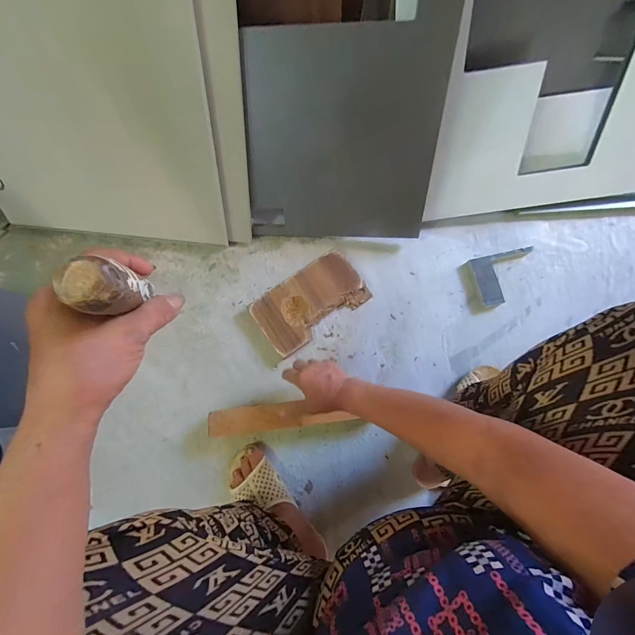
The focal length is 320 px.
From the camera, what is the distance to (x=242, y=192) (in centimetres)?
61.7

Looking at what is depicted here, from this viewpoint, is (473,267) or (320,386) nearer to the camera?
(320,386)

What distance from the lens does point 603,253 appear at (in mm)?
672

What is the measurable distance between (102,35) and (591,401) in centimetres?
82.2

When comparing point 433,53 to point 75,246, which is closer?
point 433,53

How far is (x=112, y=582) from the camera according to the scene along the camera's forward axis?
9.12 inches

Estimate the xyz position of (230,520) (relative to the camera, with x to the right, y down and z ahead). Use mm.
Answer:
(-99, 232, 371)

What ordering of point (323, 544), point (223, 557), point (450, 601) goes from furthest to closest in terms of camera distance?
point (323, 544), point (223, 557), point (450, 601)

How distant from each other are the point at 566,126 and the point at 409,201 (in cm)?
31.8

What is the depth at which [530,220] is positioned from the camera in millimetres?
685

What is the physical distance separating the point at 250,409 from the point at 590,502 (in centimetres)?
46.2

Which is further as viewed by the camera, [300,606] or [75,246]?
[75,246]

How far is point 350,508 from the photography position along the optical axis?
0.572 metres

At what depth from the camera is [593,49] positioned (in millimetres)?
543

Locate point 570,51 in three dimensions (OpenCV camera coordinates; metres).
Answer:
(0.445, -0.469, 0.570)

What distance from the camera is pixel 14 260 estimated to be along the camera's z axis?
668 millimetres

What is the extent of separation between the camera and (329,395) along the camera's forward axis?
0.459 m

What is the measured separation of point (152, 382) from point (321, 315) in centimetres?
35.1

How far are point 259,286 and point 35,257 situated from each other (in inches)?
18.48

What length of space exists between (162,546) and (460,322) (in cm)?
58.5

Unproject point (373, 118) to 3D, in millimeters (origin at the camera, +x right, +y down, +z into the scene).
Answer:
(111, -392, 639)

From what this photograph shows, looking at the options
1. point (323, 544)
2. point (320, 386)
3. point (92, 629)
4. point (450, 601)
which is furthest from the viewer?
point (323, 544)

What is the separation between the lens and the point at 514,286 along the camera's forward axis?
2.148 ft
